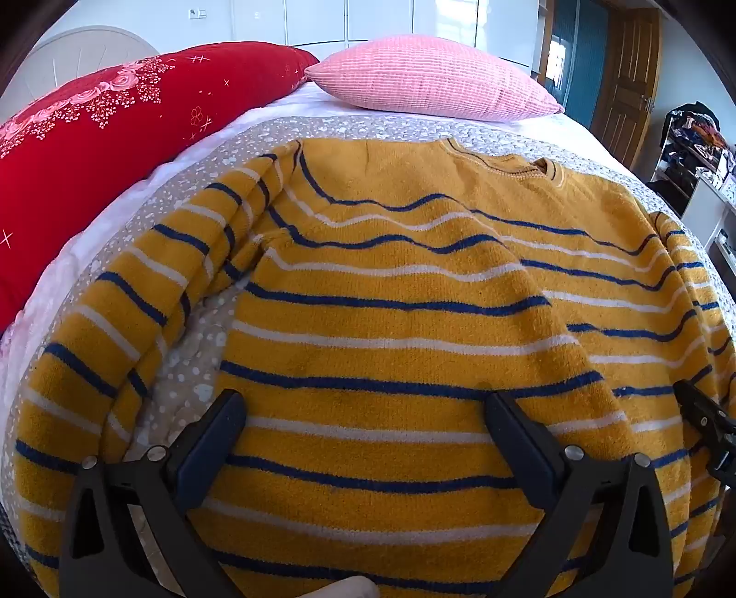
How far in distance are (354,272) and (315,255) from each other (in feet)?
0.082

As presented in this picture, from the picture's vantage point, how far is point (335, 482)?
8.3 centimetres

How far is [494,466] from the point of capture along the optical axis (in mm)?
83

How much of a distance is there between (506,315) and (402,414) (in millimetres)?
68

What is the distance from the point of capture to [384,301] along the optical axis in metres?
0.131

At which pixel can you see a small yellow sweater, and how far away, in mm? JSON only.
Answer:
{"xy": [391, 295], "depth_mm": 134}

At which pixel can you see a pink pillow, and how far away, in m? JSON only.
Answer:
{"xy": [433, 78], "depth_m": 0.320}

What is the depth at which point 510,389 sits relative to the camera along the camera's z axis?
0.336ft

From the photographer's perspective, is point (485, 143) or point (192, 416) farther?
point (485, 143)

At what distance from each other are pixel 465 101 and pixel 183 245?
17.95 inches

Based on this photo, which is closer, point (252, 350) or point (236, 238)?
point (252, 350)

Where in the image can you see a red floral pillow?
(115, 115)

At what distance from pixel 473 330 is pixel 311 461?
0.284 ft

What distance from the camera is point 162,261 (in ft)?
0.346

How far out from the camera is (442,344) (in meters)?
0.118

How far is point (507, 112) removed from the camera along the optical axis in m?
0.351

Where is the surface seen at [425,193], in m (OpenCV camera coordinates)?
(0.041, -0.077, 0.181)

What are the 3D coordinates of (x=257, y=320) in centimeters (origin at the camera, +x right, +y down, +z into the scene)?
(-5.1, 0.7, 12.6)

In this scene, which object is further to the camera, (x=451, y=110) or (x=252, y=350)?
(x=451, y=110)

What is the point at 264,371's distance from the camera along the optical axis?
0.112 m
